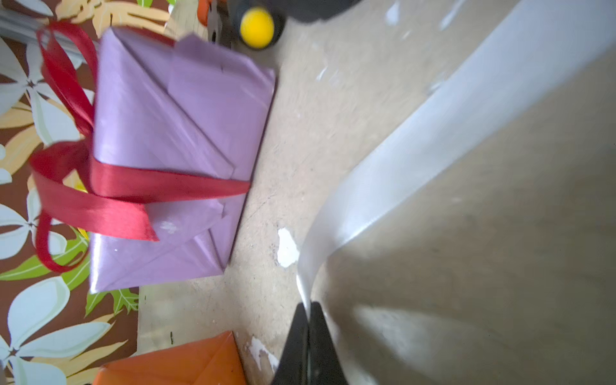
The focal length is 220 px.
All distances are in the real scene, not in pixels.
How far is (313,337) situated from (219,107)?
0.109 meters

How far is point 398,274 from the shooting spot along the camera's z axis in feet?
0.259

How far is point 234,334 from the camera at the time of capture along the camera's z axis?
0.167 metres

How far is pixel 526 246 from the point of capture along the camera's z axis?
5.6 cm

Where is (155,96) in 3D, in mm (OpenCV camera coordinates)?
(-68, -40, 97)

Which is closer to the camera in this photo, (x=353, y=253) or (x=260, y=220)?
(x=353, y=253)

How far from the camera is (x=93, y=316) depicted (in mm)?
503

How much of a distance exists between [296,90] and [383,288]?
0.103m

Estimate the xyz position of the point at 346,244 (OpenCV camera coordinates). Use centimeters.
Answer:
(1.7, 2.2, 9.6)

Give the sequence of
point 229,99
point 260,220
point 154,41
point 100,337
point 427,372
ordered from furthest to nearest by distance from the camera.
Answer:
point 100,337 → point 260,220 → point 229,99 → point 154,41 → point 427,372

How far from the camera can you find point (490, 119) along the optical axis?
0.202 feet

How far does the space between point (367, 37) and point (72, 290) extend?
0.724 m

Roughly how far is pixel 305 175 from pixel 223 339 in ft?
0.440

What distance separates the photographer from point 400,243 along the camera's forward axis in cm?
7.9

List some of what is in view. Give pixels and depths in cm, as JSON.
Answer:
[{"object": "white ribbon", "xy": [417, 159], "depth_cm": 7.4}]

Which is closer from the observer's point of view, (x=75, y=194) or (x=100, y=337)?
(x=75, y=194)

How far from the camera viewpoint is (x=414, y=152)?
75mm

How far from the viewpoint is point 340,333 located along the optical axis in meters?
0.096
